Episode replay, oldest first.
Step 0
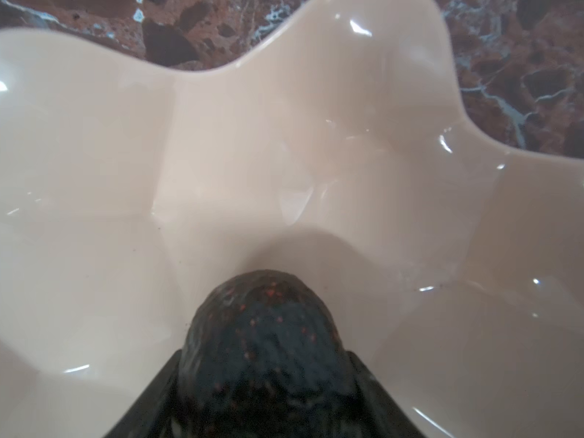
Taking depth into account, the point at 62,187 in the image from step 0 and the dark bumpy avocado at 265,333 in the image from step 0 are 7.2cm apart.
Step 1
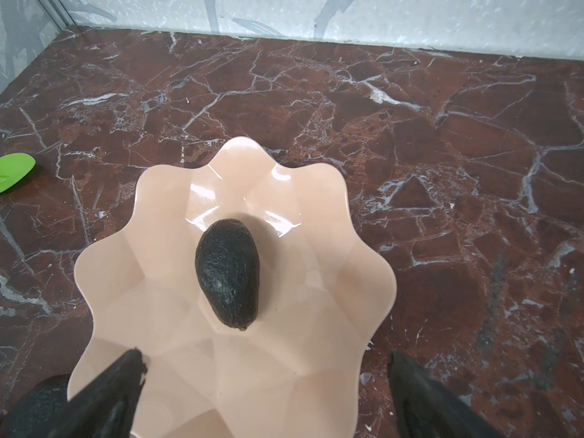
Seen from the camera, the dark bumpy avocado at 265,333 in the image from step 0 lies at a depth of 6.6cm.
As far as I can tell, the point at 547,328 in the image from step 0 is 9.7cm from the camera.
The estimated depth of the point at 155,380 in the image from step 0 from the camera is 7.2cm.
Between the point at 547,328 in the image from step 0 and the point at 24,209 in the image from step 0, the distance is 17.3cm.
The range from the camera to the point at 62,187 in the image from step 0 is 6.6cm.
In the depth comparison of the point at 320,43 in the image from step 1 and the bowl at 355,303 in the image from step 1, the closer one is the bowl at 355,303 in the image from step 1.
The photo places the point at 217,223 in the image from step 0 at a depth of 9.8cm.
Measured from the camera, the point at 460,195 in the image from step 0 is 9.3cm away.
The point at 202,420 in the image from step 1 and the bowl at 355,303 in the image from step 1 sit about 14.0cm from each other.
